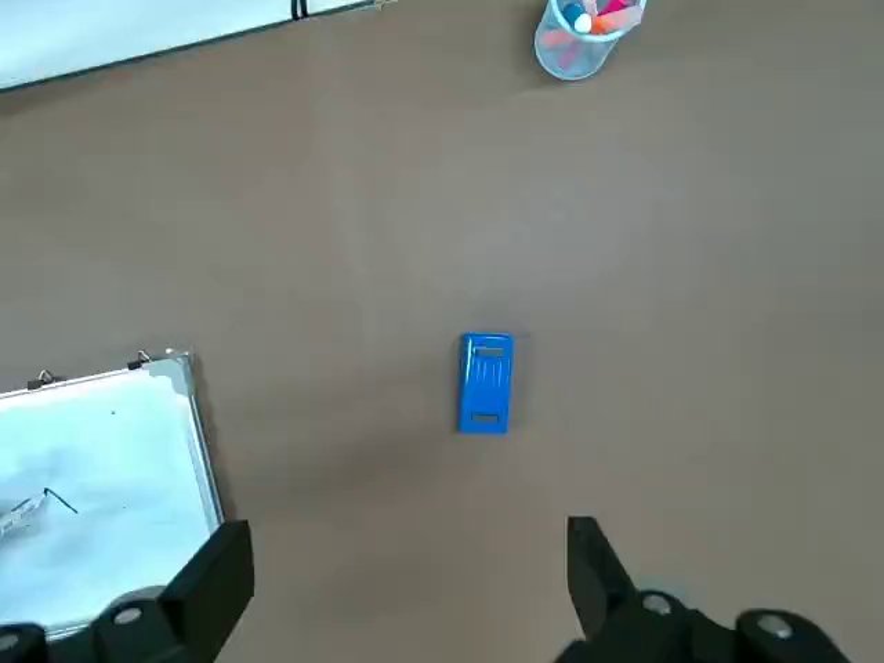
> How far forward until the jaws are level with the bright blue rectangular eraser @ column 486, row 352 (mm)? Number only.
409
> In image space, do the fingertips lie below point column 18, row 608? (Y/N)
N
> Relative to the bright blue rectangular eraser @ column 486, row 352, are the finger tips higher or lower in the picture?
lower
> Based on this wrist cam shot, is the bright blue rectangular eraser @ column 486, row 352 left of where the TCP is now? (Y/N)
N
